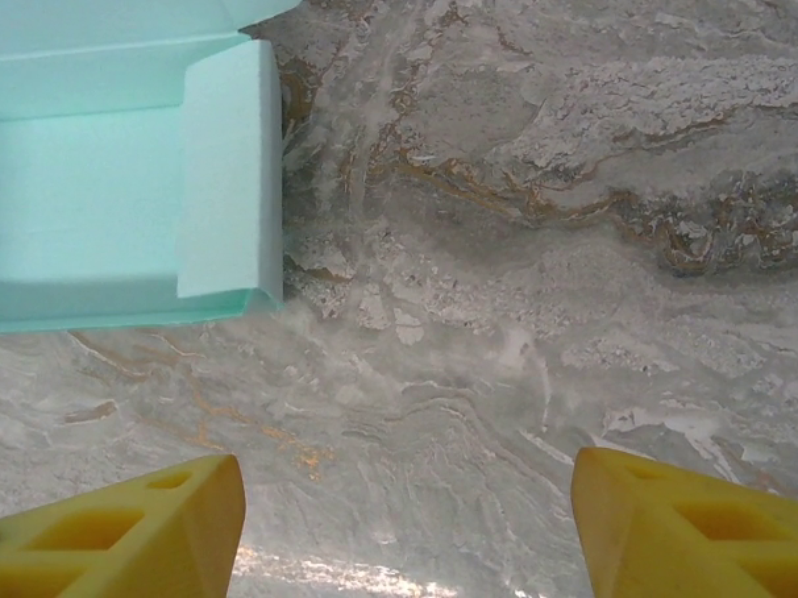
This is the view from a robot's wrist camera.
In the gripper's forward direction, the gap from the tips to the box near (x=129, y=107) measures 0.183 meters.
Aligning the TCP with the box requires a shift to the left.
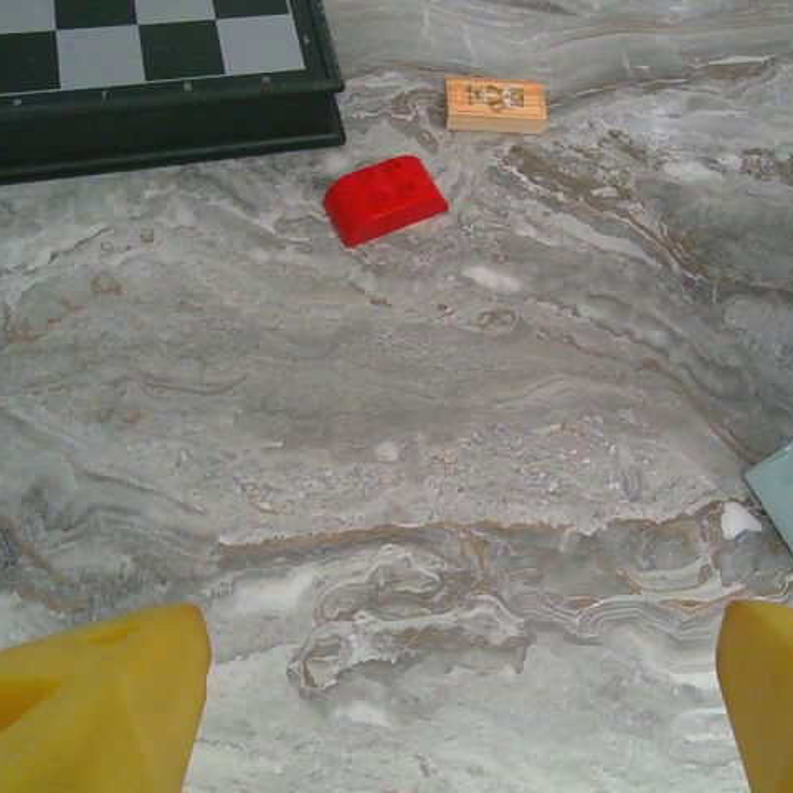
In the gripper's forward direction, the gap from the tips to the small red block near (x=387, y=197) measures 0.291 meters.
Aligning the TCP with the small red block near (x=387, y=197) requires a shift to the left.
